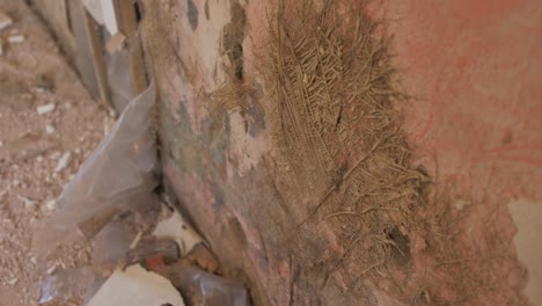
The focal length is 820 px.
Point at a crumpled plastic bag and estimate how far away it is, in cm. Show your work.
Location: (108, 179)
Endpoints: (42, 253), (155, 90)
Size in pixels = √((155 − 42)² + (253 − 90)²) = 198 px
True size ≈ 36.0 cm
Depth = focal length × true size ÷ size in pixels = 820 × 36.0 ÷ 198 = 149.1 cm
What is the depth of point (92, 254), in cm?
153.5
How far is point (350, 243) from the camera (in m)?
1.13
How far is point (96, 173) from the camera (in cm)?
147.1
